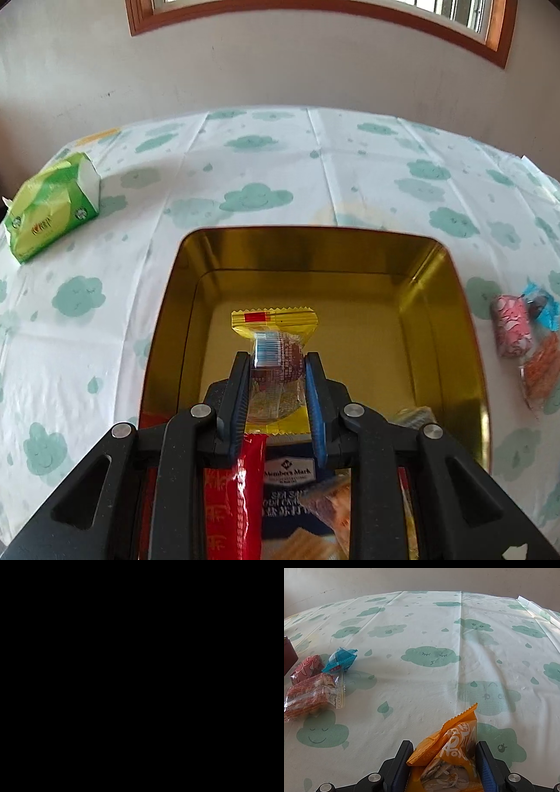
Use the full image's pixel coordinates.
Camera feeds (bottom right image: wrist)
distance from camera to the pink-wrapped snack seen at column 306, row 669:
19 cm
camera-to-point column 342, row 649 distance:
20 cm
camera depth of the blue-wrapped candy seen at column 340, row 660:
19 cm
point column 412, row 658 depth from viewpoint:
22 cm
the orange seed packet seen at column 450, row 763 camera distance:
9 cm
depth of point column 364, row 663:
22 cm
